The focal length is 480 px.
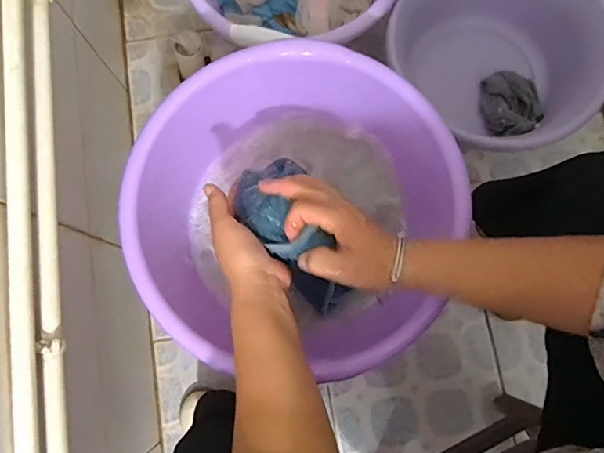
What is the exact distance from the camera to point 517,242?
39.0 centimetres

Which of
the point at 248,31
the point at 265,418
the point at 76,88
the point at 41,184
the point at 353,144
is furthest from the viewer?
the point at 248,31

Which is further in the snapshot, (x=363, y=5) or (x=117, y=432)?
(x=363, y=5)

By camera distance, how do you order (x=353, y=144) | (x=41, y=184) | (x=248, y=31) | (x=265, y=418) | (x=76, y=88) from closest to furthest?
(x=265, y=418) < (x=41, y=184) < (x=353, y=144) < (x=76, y=88) < (x=248, y=31)

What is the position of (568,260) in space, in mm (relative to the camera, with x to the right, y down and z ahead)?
(199, 26, 365)

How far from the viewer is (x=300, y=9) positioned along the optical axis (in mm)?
920

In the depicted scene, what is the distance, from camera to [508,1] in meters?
0.888

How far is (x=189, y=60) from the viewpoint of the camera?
86.8cm

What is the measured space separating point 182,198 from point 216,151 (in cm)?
7.8

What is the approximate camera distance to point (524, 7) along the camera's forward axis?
87.3 cm

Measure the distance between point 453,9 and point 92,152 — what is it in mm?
734

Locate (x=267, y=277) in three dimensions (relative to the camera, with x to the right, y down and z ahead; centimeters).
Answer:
(-3.1, 4.5, 43.0)

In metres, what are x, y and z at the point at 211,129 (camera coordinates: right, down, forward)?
(-0.112, -0.120, 0.599)

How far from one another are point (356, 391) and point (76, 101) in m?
0.642

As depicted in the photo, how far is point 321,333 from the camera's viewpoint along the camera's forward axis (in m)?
0.596

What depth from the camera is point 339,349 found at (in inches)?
23.47

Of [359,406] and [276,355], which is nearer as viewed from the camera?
[276,355]

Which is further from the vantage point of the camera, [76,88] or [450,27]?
[450,27]

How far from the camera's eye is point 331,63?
0.542 metres

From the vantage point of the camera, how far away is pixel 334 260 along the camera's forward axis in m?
0.411

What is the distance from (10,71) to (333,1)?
1.967 feet

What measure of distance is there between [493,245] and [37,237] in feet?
1.417

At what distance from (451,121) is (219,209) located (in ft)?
2.567
